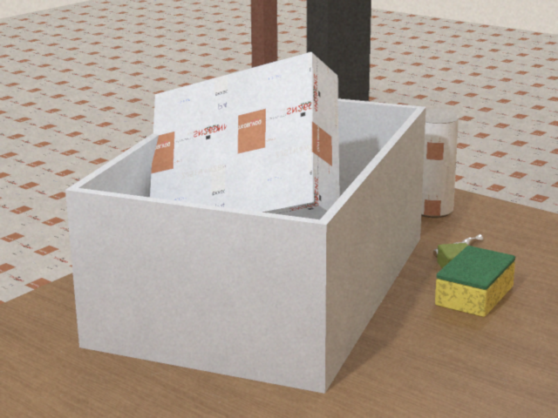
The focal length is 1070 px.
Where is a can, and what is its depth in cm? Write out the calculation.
Pixel: (439, 163)
Endpoints: (437, 216), (442, 109)
Size in the image = sqrt((442 - 437)^2 + (216 - 109)^2) = 107 px
Physical size ≈ 13.9 cm
Depth = focal length * physical size / size in the image = 1070 * 13.9 / 107 = 139.0 cm
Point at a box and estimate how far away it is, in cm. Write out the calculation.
Pixel: (252, 140)
Endpoints: (153, 127), (338, 137)
Size in the image = sqrt((338 - 153)^2 + (137 - 127)^2) = 185 px
Physical size ≈ 20.9 cm
Depth = focal length * physical size / size in the image = 1070 * 20.9 / 185 = 120.9 cm
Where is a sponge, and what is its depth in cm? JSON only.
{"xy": [474, 280], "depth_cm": 112.2}
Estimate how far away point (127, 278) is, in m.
1.02
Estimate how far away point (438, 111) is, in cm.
136.2
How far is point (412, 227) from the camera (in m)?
1.27
